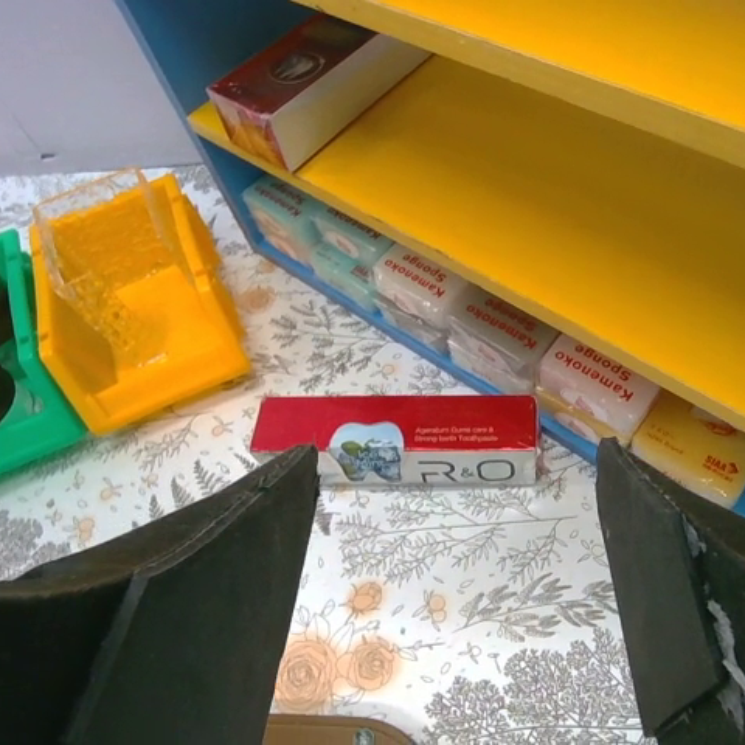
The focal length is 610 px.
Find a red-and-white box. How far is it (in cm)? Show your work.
Pixel: (376, 441)
Edge pixels: (252, 440), (537, 440)
Size in the image = 537 − 252 = 285 px
Actual size ≈ 18.3 cm
Depth = focal length × actual size / size in the image = 610 × 18.3 / 285 = 39.2 cm
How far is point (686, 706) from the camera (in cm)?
9.0
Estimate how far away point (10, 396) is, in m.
0.433
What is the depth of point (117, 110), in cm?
60.1
